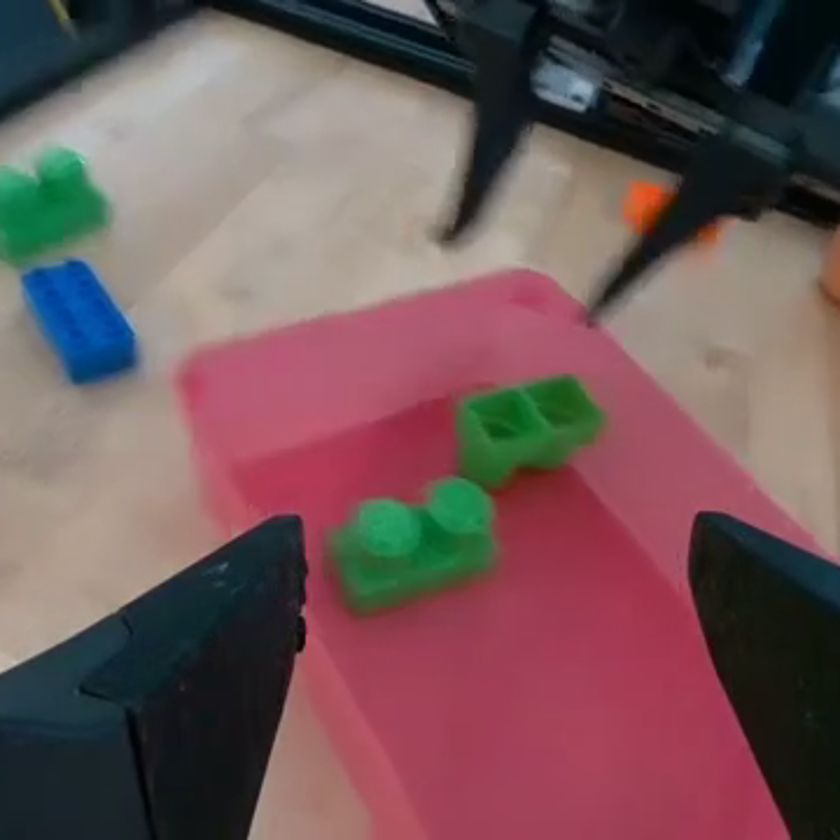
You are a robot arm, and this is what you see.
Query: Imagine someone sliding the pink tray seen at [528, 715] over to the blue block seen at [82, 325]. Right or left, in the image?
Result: left
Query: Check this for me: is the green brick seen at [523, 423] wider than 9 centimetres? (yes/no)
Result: no
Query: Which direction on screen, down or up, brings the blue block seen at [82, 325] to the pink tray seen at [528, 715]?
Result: down
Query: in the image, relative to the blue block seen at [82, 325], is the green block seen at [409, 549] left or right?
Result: right
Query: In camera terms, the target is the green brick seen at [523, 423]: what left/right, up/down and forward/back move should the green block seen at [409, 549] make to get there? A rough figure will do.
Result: right 5 centimetres / up 5 centimetres / forward 5 centimetres
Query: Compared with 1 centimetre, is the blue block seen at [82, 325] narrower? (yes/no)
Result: no
